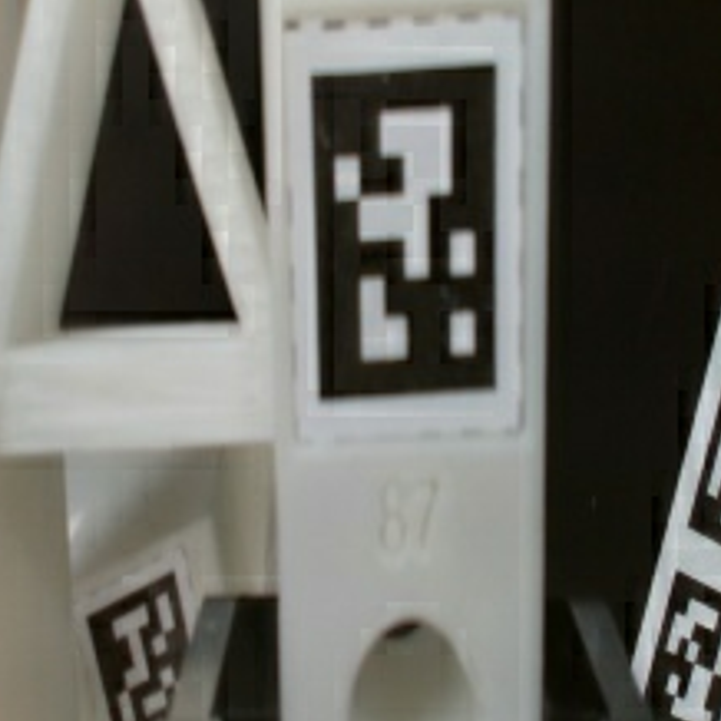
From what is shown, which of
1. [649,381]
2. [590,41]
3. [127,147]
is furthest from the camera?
[649,381]

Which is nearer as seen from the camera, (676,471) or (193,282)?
(193,282)

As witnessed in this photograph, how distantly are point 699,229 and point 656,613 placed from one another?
109 millimetres

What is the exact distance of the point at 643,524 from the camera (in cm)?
25.6

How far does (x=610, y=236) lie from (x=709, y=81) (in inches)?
2.33

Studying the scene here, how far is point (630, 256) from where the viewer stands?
9.39 inches

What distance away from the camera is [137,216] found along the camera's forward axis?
20.5cm

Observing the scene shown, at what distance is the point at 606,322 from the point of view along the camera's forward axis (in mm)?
241

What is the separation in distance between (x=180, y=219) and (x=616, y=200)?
0.188m

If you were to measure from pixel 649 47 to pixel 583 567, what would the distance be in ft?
0.450

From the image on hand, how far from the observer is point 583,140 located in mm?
228

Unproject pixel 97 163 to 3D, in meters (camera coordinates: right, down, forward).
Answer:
(-0.100, -0.042, 0.201)

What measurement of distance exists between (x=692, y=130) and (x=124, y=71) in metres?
0.242

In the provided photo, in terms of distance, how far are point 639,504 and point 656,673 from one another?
2.15 inches

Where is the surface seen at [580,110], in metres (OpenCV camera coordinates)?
(0.095, -0.061, 0.226)

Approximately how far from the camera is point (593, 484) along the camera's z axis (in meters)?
0.250

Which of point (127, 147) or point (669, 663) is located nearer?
point (127, 147)

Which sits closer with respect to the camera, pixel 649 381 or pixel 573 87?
pixel 573 87

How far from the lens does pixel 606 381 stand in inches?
9.62

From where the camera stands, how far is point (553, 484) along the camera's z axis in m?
0.246

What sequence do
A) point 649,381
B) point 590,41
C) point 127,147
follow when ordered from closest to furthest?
point 127,147
point 590,41
point 649,381

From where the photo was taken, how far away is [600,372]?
0.243 m

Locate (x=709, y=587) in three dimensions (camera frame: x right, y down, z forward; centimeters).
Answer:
(17.9, 6.5, 26.6)
